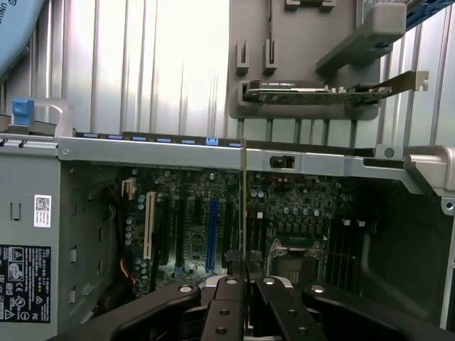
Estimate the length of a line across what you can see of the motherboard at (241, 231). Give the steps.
True size: about 28.3 cm
Edge pixels: (124, 231), (336, 231)
Apparent size = 336 - 124 = 212 px
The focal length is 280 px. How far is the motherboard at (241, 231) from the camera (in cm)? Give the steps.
Depth = focal length * true size / apparent size = 280 * 28.3 / 212 = 37.4 cm
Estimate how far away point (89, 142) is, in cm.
21.1
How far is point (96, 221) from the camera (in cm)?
29.3
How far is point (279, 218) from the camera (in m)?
0.374
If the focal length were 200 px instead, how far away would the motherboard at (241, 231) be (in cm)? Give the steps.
Depth = focal length * true size / apparent size = 200 * 28.3 / 212 = 26.7 cm
